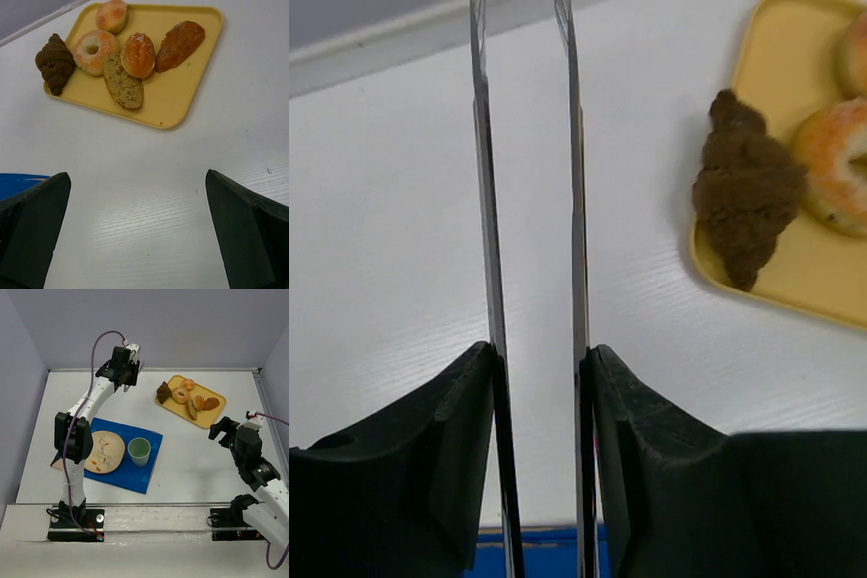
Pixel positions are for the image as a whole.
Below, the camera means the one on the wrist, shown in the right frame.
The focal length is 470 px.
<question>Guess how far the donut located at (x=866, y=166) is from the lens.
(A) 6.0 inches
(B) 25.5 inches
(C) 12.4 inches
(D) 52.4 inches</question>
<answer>C</answer>
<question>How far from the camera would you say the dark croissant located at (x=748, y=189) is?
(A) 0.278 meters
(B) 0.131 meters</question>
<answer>A</answer>
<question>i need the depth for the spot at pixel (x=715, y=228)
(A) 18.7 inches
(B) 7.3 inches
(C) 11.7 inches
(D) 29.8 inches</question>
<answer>C</answer>
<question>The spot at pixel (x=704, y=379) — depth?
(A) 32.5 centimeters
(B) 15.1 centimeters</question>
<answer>A</answer>
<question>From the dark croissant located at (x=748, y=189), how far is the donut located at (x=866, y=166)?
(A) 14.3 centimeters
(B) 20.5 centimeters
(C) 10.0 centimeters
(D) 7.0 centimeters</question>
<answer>C</answer>
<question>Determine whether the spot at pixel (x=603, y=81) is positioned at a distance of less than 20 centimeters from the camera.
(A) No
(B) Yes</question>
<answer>A</answer>
